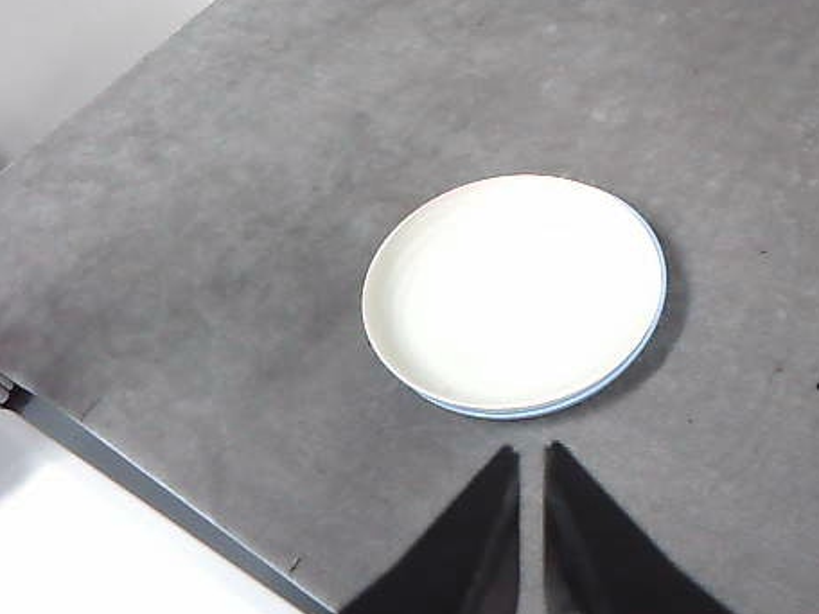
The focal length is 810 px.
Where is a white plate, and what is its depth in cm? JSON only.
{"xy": [516, 293], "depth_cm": 56.5}
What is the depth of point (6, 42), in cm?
130.8
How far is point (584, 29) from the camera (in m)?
0.741
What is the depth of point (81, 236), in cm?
70.5
